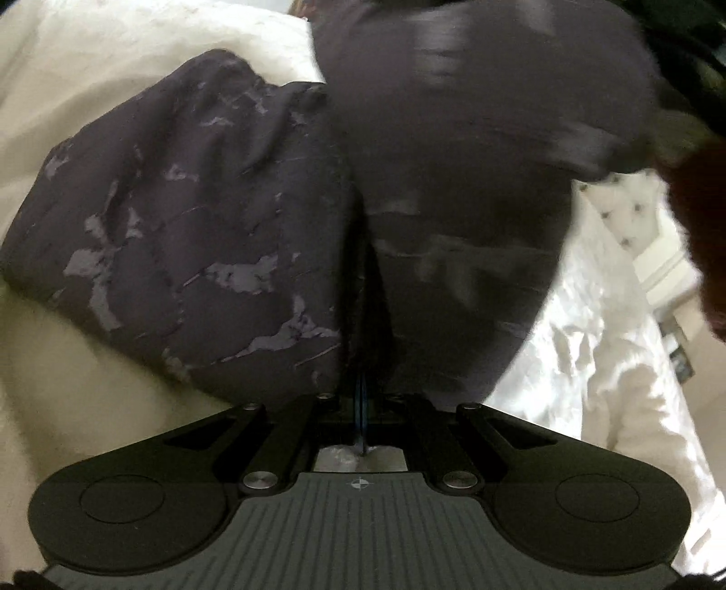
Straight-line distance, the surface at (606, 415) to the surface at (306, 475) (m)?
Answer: Best guess: 0.372 m.
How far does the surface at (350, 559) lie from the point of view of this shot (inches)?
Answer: Maybe 1.7 in.
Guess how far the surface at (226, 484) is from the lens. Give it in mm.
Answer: It's about 61 mm away.
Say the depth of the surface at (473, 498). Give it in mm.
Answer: About 57 mm.
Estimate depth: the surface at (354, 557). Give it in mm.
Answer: It's roughly 45 mm from the lens.
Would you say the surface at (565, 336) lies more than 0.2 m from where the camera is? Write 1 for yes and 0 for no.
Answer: 1
